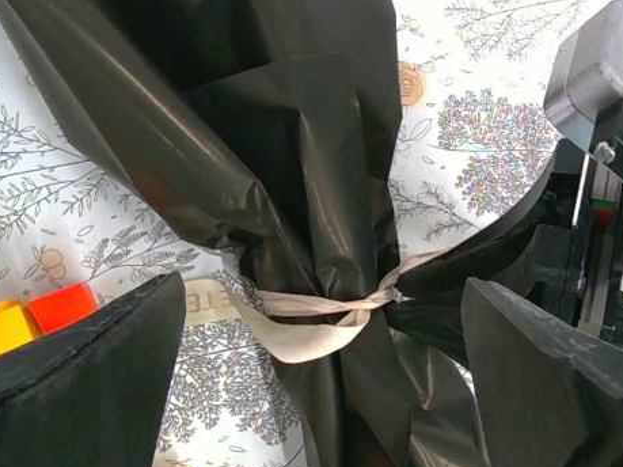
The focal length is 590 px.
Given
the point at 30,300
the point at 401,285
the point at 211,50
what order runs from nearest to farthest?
the point at 211,50, the point at 401,285, the point at 30,300

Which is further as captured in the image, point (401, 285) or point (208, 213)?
point (401, 285)

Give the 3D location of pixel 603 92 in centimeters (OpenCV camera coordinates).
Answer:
(7.6, -3.7, 14.8)

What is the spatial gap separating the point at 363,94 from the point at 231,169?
0.071 metres

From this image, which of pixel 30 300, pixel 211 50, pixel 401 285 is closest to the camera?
pixel 211 50

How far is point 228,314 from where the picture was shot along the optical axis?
329mm

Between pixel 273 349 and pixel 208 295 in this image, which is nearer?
pixel 273 349

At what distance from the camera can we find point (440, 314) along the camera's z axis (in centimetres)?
25.4

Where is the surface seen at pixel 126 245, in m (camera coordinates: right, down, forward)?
(-0.099, 0.006, 0.319)

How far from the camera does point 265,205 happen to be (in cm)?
24.9

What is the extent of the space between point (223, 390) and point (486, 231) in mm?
168

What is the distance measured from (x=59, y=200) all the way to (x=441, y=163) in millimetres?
228

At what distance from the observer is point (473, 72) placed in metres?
0.387

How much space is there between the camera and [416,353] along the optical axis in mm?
291

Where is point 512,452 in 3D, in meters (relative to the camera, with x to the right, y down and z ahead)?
(0.038, 0.042, 0.110)

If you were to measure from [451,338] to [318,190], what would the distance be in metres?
0.088

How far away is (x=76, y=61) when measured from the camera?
225 mm

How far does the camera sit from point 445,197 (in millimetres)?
372

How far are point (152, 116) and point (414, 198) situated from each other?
0.610 feet

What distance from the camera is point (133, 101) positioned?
232mm

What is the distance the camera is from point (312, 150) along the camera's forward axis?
0.807 ft

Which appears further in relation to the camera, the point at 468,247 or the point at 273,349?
the point at 273,349
